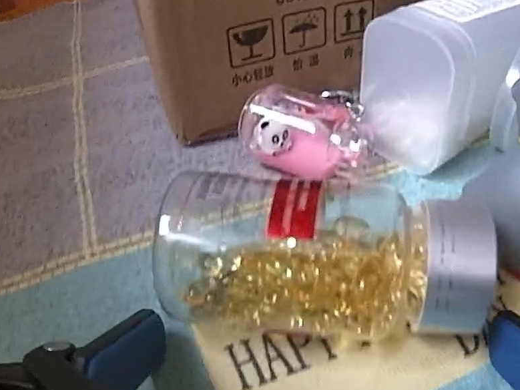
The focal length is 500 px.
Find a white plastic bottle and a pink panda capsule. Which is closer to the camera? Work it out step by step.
White plastic bottle: at (438, 57), depth ≈ 16.7 cm
Pink panda capsule: at (305, 135), depth ≈ 18.7 cm
Depths: 16.7 < 18.7
Closer: white plastic bottle
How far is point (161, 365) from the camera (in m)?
0.140
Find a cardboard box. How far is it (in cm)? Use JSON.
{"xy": [249, 24], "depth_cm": 18.8}
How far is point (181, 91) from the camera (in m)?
0.194
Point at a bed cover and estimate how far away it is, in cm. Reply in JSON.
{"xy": [5, 234], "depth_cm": 17.4}
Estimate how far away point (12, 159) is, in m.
0.207
